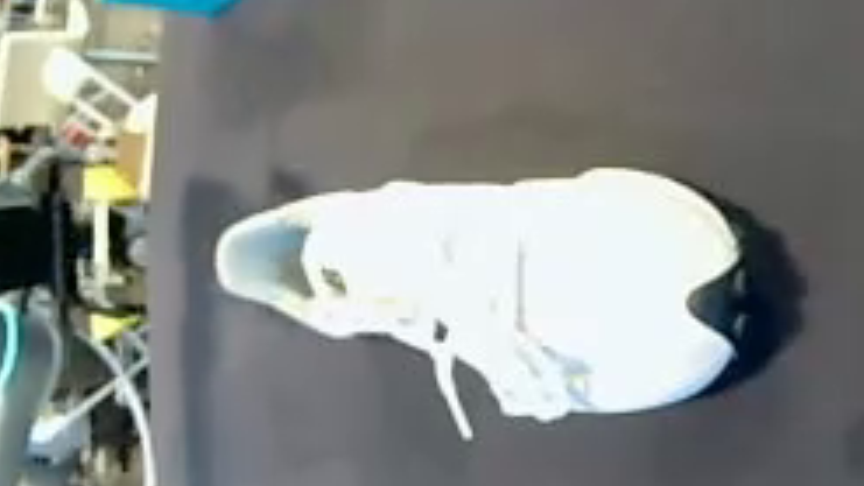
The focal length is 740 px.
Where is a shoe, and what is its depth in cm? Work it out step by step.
Pixel: (505, 284)
Endpoints: (483, 184), (499, 407)
Span in pixels = sqrt((499 - 483)**2 + (407 - 184)**2) = 224 px
Actual span ~ 9.3 cm
Distance = focal length * actual span / span in pixels = 740 * 9.3 / 224 = 30.7 cm
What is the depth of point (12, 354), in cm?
57.6
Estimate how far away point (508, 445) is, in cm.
40.6
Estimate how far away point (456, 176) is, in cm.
42.5
